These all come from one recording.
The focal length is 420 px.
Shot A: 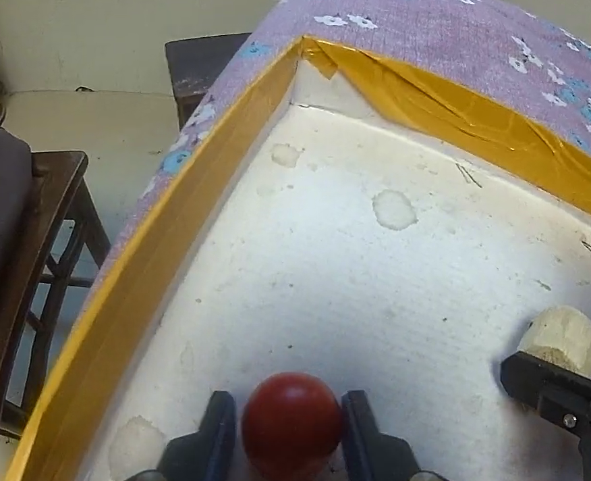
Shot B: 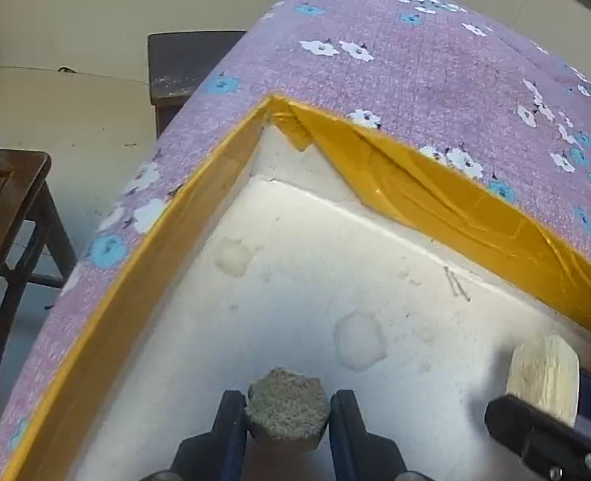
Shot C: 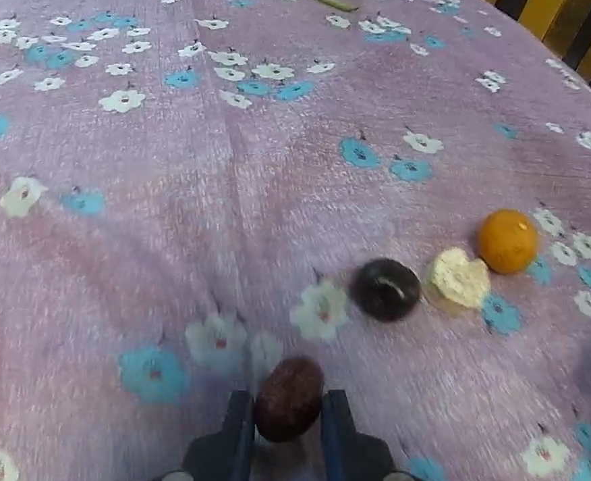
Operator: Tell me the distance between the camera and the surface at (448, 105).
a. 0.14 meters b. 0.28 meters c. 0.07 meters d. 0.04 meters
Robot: b
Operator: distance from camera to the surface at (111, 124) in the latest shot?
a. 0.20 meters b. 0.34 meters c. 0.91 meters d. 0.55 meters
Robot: a
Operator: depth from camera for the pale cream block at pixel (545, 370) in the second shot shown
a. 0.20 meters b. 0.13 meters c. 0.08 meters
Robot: b
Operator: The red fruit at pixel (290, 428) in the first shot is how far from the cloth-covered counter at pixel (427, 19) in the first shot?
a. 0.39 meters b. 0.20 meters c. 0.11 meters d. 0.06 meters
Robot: a
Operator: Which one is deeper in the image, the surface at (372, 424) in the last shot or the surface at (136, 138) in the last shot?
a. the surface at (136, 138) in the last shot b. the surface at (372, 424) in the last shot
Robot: a
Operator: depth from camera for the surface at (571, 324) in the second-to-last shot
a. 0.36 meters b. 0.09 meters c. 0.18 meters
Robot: c
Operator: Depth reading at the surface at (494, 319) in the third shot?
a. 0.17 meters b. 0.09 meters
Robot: a
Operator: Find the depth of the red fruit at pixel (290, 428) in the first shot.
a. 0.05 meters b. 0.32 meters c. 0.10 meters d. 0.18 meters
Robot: c
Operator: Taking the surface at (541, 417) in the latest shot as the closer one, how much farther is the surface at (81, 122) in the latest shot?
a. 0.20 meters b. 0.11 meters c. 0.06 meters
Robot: c
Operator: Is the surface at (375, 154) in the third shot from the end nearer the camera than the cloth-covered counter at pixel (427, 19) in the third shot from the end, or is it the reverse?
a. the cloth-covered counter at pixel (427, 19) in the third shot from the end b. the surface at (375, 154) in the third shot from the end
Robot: b
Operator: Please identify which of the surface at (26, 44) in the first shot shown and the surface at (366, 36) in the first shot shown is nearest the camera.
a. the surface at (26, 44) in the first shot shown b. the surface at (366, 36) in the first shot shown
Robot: b
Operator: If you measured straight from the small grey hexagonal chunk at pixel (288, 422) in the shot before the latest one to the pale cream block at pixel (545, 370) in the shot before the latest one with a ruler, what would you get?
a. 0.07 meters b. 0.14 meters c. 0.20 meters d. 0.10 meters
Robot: d
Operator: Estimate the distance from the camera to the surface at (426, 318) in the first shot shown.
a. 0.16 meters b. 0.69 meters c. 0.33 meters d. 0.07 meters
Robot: a
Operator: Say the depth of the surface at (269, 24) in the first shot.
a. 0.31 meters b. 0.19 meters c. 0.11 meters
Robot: a
